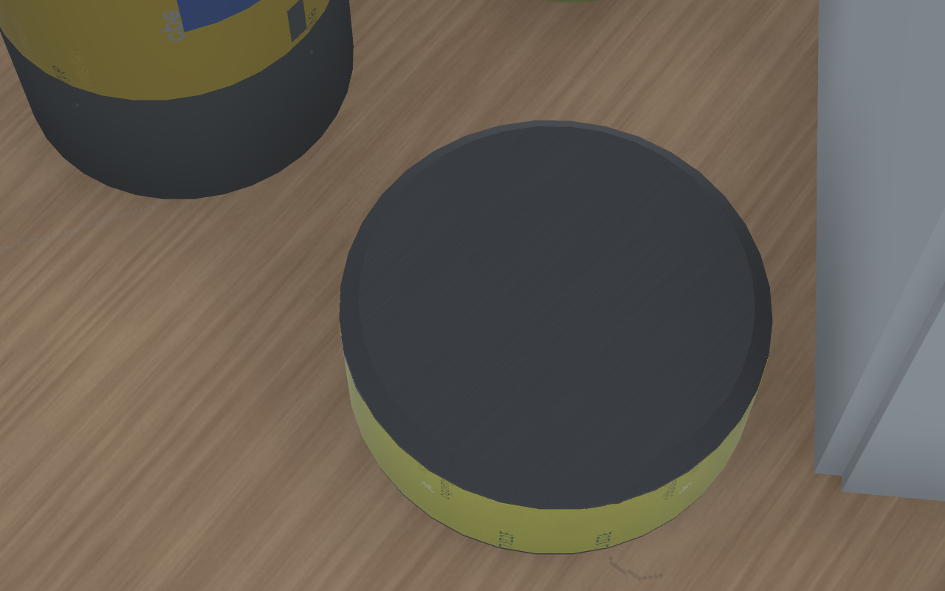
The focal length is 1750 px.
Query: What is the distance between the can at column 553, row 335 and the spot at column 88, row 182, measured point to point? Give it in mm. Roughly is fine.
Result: about 120 millimeters
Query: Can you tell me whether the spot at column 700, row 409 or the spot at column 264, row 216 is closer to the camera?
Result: the spot at column 700, row 409
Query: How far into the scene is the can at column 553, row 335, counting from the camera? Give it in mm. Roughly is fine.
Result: about 335 millimeters
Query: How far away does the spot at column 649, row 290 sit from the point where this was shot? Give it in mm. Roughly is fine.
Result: about 339 millimeters
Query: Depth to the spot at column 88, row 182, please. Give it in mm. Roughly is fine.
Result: about 391 millimeters
